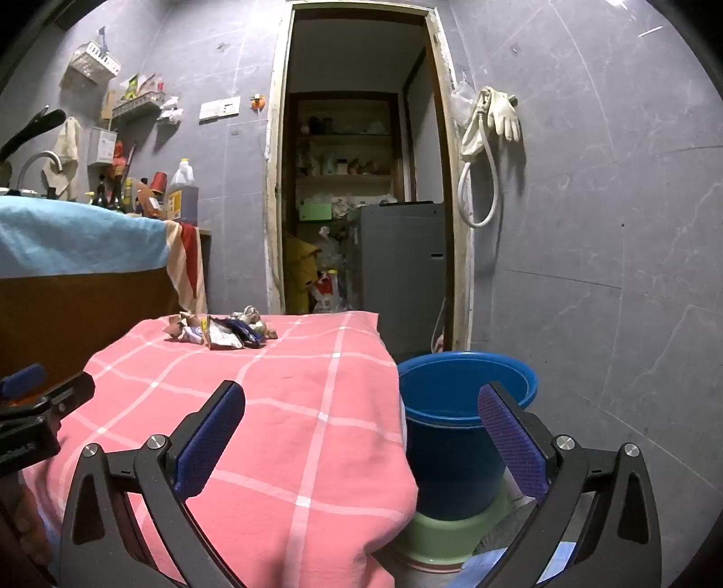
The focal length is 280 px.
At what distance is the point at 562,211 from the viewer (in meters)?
0.591

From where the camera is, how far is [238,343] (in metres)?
0.384

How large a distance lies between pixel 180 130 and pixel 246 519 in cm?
123.4

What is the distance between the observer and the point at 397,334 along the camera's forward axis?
141.0cm

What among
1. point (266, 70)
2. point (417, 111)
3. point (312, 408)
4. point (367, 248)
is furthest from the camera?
point (417, 111)

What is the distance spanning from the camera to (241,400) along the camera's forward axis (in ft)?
0.349

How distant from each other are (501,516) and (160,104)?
5.570ft

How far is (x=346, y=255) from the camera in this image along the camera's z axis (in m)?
1.775

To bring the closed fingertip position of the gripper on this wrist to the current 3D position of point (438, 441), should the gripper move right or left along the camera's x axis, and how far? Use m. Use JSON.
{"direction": "right", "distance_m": 0.111}

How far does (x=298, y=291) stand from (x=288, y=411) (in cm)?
167.0

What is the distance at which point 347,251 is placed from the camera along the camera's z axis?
1.719 metres

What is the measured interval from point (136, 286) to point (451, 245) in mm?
1069

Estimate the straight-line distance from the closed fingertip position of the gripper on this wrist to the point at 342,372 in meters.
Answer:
0.182

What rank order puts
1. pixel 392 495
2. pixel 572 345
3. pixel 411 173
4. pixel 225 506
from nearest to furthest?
pixel 225 506 → pixel 392 495 → pixel 572 345 → pixel 411 173

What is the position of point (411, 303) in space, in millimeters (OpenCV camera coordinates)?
(269, 10, 1393)

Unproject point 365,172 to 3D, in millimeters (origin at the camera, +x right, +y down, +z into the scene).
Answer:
(54, -1066, 2125)

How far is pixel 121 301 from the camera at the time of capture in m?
0.401

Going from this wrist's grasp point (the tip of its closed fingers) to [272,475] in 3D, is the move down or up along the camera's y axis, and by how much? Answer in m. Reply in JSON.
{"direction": "down", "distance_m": 0.090}

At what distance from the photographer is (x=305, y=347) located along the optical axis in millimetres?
381

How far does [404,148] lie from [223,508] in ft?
7.778

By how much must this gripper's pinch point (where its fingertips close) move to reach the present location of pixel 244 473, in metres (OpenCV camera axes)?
(-0.084, 0.088, 0.032)

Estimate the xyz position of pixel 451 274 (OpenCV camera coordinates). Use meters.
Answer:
(0.381, -0.111, 1.095)

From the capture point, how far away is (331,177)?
210.0 cm

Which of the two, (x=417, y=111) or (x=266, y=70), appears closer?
(x=266, y=70)

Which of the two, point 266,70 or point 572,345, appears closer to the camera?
point 572,345

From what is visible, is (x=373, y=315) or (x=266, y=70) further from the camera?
(x=266, y=70)

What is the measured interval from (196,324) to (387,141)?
2217 mm
